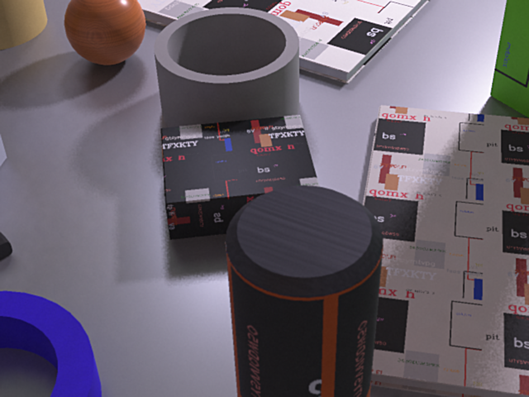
Operator: Of the surface at (144, 102) and the box at (229, 169), which lies nearer to the camera?
Robot: the box at (229, 169)
Operator: Of the two, the surface at (497, 17) and the surface at (522, 15), which one is farther back?
Robot: the surface at (497, 17)
Operator: Could you check if the ball at (105, 29) is closer to the camera than 25 centimetres? Yes or no?
Robot: no
